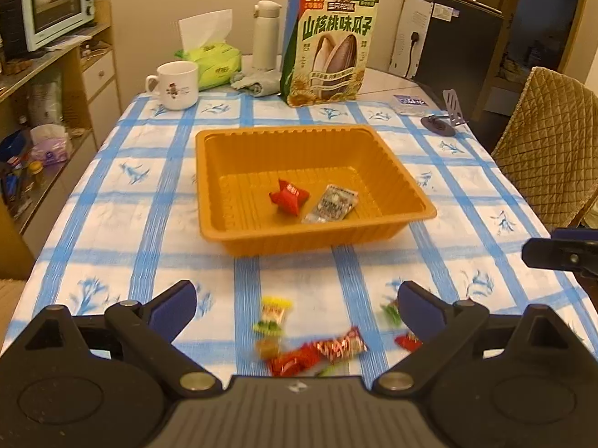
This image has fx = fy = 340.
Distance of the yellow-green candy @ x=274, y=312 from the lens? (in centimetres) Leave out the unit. 32.5
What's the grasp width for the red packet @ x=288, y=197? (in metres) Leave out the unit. 0.040
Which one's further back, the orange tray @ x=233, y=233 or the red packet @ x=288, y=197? red packet
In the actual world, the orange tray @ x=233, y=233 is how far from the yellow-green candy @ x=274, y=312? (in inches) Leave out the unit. 3.5
